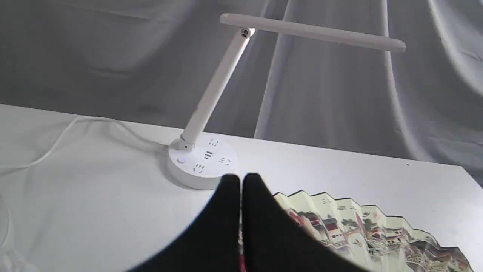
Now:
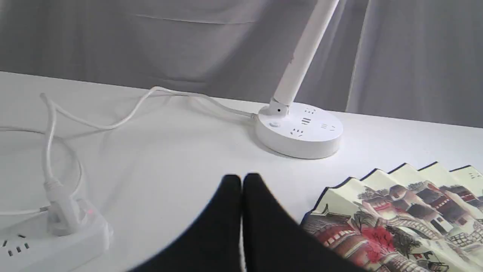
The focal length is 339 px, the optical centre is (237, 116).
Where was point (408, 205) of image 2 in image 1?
hidden
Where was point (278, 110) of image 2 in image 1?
[185, 147]
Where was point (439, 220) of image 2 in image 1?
hidden
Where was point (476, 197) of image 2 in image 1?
[321, 221]
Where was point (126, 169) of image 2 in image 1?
[48, 208]
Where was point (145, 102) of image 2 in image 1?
[67, 133]
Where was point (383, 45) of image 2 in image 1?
[295, 55]
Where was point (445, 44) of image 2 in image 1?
[345, 57]
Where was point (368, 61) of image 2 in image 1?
[282, 67]
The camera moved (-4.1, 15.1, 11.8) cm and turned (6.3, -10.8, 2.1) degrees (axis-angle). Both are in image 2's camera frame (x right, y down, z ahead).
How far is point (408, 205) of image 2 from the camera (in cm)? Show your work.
Same point in image 1: hidden, so can't triangulate
Depth by eye ≈ 44.2 cm
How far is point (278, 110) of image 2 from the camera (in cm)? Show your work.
Same point in image 1: (185, 147)
Lens distortion: small
Corrected for the turn = (185, 147) rotated by (-6.3, 10.8, -2.1) degrees = (251, 185)
Shift in y = 185 - 110 = 75 px
Pixels from centre = 185 - 116 = 69 px
Depth = (focal length · move down - pixels from centre · move ahead) / shift = (339 · 15.1 - 69 · 11.8) / 75 = (5118.9 - 814.2) / 75 = 4304.7 / 75 = 57.4 cm
